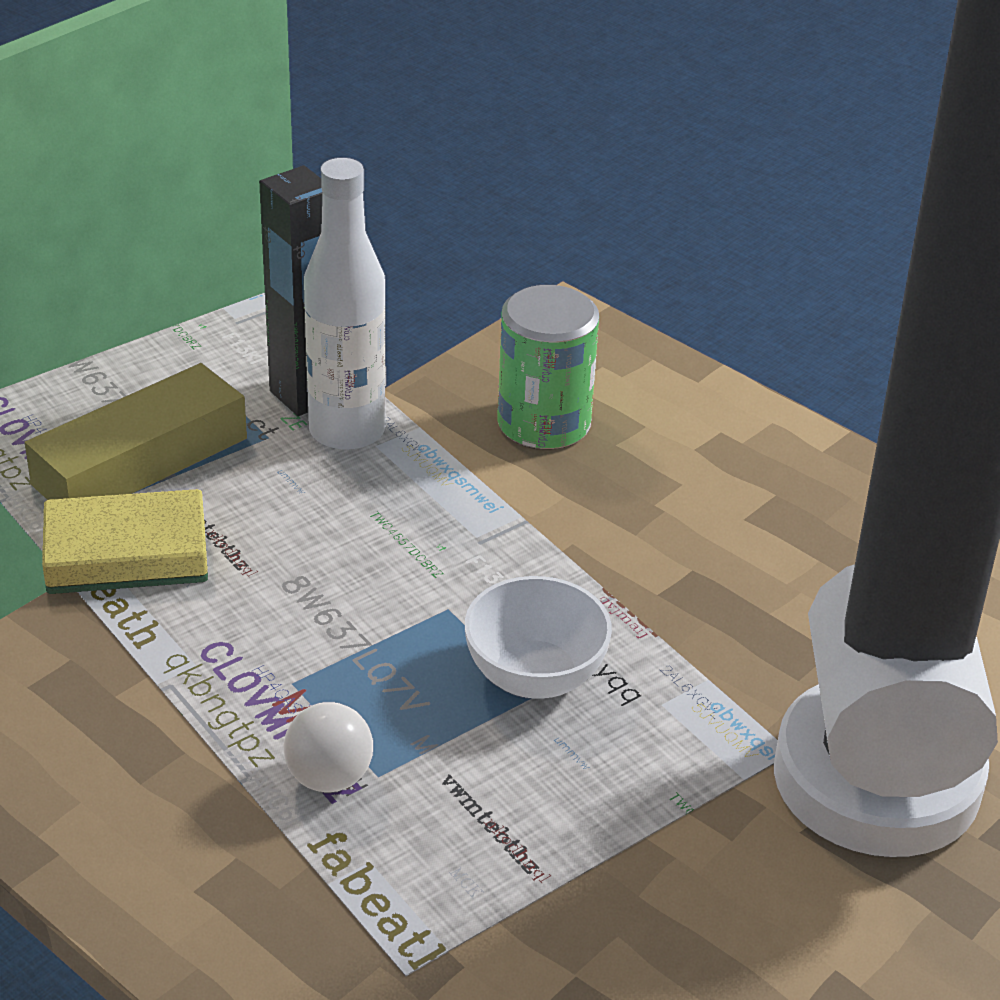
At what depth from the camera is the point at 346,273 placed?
1.47m

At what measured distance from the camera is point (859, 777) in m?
1.23

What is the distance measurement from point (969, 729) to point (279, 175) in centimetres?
65.4

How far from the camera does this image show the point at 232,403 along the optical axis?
153.8 centimetres

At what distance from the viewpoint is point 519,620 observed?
4.582 ft

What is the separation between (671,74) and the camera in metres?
3.35

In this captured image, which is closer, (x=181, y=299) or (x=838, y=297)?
(x=181, y=299)

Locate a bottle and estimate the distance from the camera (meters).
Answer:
(345, 318), 1.485 meters

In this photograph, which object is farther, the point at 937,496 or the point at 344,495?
the point at 344,495

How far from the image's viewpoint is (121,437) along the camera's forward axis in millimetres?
1498

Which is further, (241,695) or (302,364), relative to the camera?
(302,364)

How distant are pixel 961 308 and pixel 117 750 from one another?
0.62 m

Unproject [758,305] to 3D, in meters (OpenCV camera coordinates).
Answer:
(0.363, -0.273, 2.830)

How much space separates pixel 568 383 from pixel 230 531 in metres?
0.28

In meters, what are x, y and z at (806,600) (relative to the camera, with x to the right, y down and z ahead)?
(0.220, 0.072, 1.448)

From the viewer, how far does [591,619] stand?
1.38m

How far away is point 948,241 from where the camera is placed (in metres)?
1.02

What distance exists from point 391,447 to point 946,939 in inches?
22.99

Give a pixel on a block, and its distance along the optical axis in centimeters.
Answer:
(138,437), 149.9 centimeters
